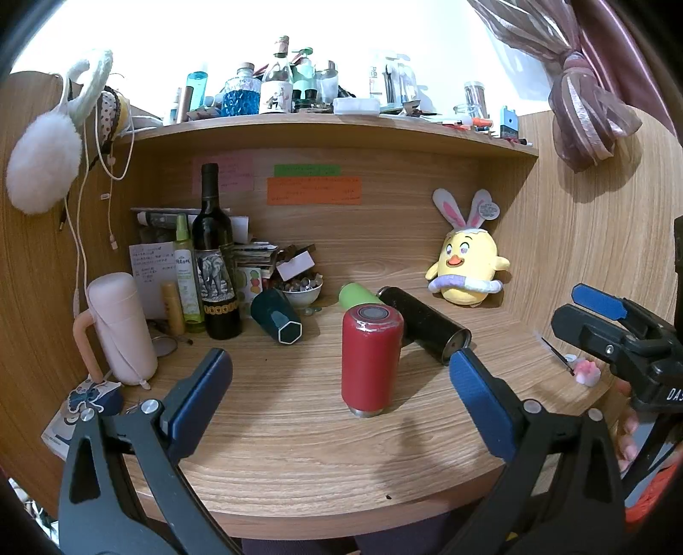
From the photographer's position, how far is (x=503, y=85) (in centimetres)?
44.7

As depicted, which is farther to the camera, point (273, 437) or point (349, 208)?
point (349, 208)

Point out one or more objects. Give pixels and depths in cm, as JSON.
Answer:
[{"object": "green cup", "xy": [357, 294], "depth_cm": 48.3}, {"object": "wine bottle", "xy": [214, 260], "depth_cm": 37.5}, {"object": "wooden desk", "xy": [299, 461], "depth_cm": 21.2}, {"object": "dark teal cup", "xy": [275, 316], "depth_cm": 41.0}, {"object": "red cup", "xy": [370, 359], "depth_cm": 23.8}, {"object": "black cup", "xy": [423, 325], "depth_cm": 39.0}]

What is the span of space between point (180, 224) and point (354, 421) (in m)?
0.400

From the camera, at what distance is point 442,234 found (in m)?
0.639

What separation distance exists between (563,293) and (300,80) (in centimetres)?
64.6

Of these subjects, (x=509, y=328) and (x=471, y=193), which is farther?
(x=471, y=193)

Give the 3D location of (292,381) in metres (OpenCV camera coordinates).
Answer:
(-0.068, 0.143, 0.336)

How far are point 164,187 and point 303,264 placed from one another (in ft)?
1.260

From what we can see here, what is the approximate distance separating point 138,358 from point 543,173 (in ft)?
2.481

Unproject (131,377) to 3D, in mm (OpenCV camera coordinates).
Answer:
(-292, 140, 256)

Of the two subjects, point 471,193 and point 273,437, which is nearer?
point 273,437

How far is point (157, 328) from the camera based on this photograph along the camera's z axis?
42.2 centimetres

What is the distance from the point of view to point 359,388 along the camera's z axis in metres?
0.253

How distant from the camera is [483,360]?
14.49 inches

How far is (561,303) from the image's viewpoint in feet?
1.187

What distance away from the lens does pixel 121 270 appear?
1.096ft

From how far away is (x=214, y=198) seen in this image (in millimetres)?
370
